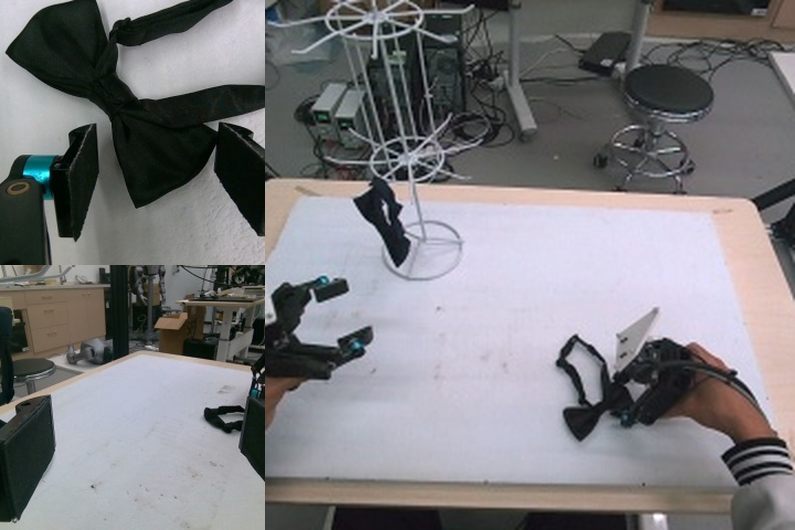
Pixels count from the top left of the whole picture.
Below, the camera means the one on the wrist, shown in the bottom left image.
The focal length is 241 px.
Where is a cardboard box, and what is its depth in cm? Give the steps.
Location: (172, 332)
Endpoints: (159, 333), (185, 333)
Apparent span = 185 - 159 = 26 px
Real span ≈ 25.7 cm
Distance from the camera = focal length * real span / apparent span = 241 * 25.7 / 26 = 238.2 cm
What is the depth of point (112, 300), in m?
1.482
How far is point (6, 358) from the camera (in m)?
0.178
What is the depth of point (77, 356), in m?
2.597
